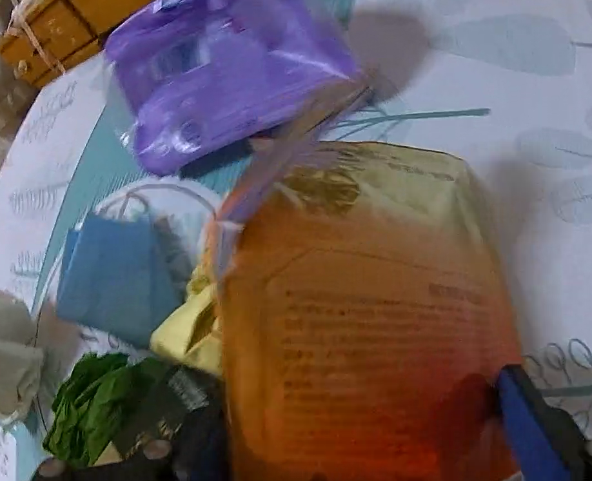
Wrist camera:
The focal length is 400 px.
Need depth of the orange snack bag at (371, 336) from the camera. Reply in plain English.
Looks like 9.2 centimeters.
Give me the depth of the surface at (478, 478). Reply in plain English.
Maybe 8.6 centimeters.
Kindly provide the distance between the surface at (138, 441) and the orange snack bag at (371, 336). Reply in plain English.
Roughly 10.5 centimeters.
